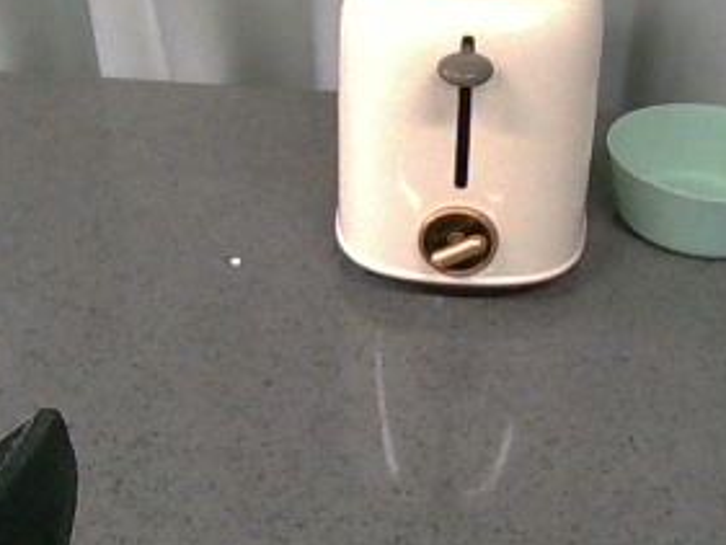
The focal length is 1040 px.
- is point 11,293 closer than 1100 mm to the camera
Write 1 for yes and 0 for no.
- 1
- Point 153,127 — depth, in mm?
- 734 mm
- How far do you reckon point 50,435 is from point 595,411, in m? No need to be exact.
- 0.40 m
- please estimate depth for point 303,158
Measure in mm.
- 690 mm
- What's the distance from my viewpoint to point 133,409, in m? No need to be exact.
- 0.48 m
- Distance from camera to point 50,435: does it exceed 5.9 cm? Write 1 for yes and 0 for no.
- 1
